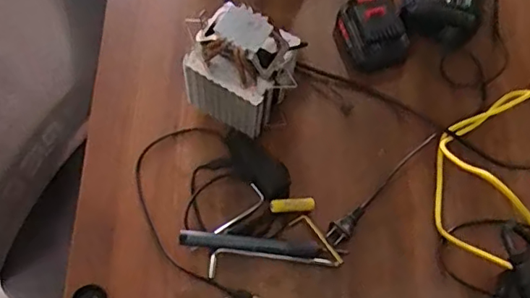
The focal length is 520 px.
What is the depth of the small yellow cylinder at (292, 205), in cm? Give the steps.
Edges: (269, 207), (315, 204)
True span: about 5.2 cm
Span in pixels = sqrt((315 - 269)^2 + (207 - 204)^2) = 46 px
Distance = focal length * true span / span in pixels = 520 * 5.2 / 46 = 58.8 cm
